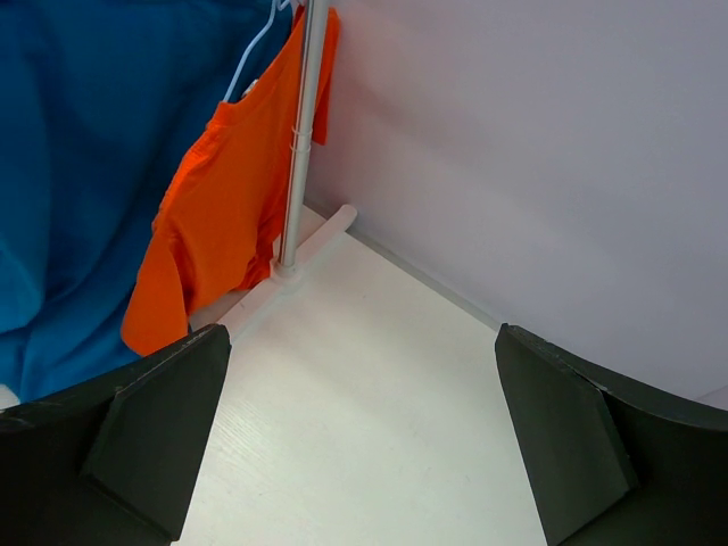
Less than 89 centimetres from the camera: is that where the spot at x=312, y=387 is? Yes.
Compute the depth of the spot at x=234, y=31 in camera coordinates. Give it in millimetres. 500 millimetres, roughly.
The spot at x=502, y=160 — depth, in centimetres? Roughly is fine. The camera is 59 centimetres from the spot at x=502, y=160.
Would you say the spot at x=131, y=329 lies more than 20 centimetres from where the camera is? Yes.
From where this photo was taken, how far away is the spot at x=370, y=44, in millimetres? 590 millimetres.
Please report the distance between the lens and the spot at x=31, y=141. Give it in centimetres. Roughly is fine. Roughly 42 centimetres.
